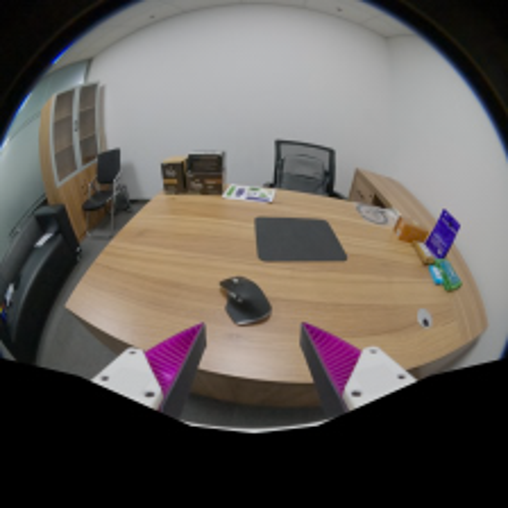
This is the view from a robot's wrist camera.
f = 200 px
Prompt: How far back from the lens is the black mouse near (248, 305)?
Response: 38.0cm

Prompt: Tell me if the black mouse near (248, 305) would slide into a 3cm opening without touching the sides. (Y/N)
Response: N

